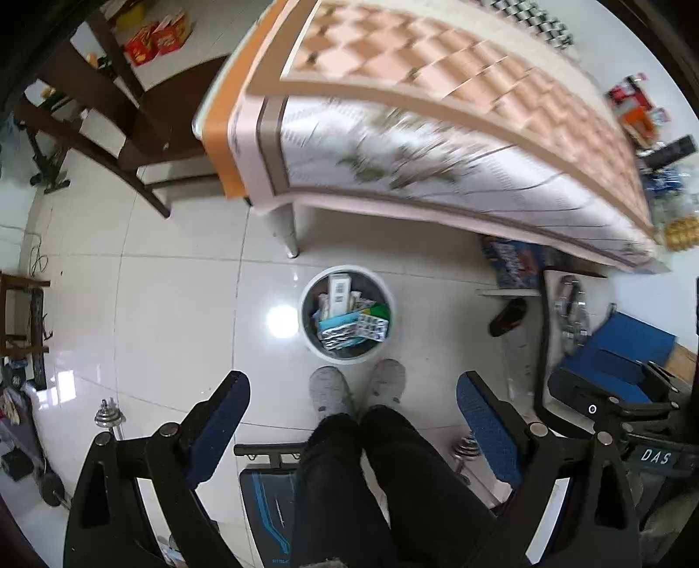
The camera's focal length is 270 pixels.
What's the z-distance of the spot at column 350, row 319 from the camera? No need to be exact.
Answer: 0.68m
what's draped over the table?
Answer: A patterned tablecloth
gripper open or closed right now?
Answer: Open
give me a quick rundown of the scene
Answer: Wide-angle view looking down at a shiny, pale tiled floor, with a person's legs in dark trousers and grey shoes at the bottom. A round white container full of packets and small boxes sits on the floor in front of them, near a table with a patterned cloth. There's a dark wooden chair at upper left and assorted clutter along both sides.
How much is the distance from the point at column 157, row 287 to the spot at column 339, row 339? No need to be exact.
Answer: 0.76m
